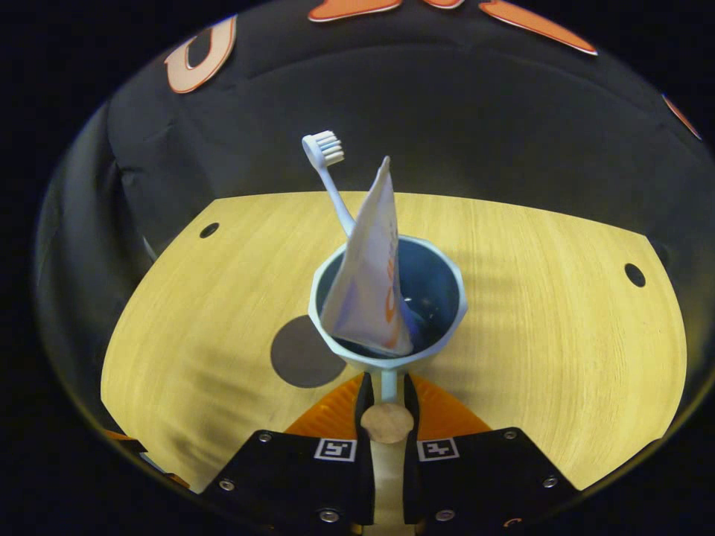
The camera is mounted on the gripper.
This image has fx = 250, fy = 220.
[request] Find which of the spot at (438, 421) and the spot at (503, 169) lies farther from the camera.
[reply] the spot at (503, 169)
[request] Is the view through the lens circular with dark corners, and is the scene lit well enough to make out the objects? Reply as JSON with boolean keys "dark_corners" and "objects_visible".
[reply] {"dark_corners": true, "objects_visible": true}
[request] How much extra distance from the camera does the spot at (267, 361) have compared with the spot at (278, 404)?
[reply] 3.3 cm
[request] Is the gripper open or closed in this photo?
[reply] The gripper is closed around the handle of the cup.
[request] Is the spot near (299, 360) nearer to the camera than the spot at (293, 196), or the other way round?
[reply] the spot near (299, 360)
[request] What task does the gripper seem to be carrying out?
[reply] It seems to be picking up or moving a cup that holds a toothbrush and a tube.
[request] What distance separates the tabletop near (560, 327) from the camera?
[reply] 16.1 cm
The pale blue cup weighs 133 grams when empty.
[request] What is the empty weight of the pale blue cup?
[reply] 133 grams
